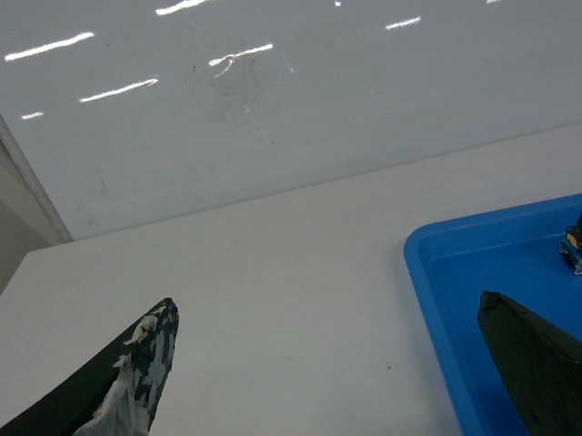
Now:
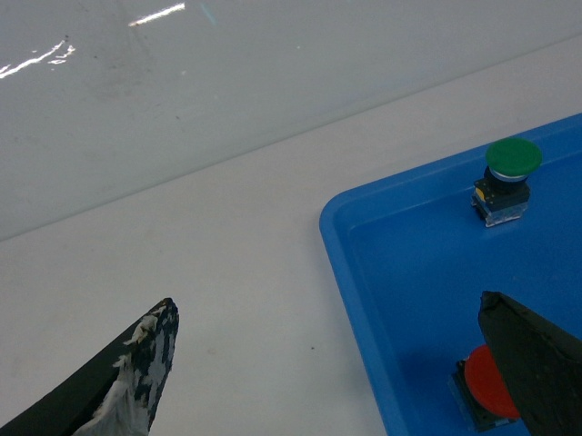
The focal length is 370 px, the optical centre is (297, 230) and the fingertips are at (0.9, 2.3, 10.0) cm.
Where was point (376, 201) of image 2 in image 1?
[461, 236]
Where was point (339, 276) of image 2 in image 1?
[423, 302]
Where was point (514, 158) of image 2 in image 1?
out of view
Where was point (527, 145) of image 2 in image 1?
out of view
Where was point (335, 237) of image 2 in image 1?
[419, 265]
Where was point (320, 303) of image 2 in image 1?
[399, 326]
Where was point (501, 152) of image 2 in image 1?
out of view
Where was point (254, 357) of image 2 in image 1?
[330, 369]
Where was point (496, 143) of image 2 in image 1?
out of view
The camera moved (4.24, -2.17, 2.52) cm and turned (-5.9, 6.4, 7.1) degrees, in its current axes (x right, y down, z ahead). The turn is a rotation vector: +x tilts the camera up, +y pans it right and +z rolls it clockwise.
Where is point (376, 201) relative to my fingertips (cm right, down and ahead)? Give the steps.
Same point in image 1: (461, 236)
Lens distortion: small
Corrected for the turn = (461, 236) rotated by (5.9, -6.4, -7.1) degrees = (412, 181)
Shift in x = 412 − 376 = 36 px
Pixels from centre = 412 − 297 = 115 px
Depth = (focal length × move right − pixels from centre × move ahead) / shift = (370 × 4.24 − 115 × 2.52) / 36 = (1568.8 − 289.8) / 36 = 1279 / 36 = 35.5 cm
Right of the camera = (x − centre x) × depth / focal length = (376 − 297) × 35.5 / 370 = 7.6 cm
Down from the camera = (y − centre y) × depth / focal length = (201 − 230) × 35.5 / 370 = -2.8 cm
Offset = (right, down, depth) − fingertips = (7.6, -2.8, 35.5) − (0.9, 2.3, 10.0) = (6.7, -5.1, 25.5) cm
Between the fingers? no
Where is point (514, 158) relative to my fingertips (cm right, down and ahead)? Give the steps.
Same point in image 1: out of view, so can't triangulate
Depth ≈ 27.5 cm
Right of the camera ≈ 16.3 cm
Down from the camera ≈ -5.5 cm
Offset = (right, down, depth) − fingertips = (16.3, -5.5, 27.5) − (0.9, 2.3, 10.0) = (15.4, -7.8, 17.5) cm
Between the fingers? no
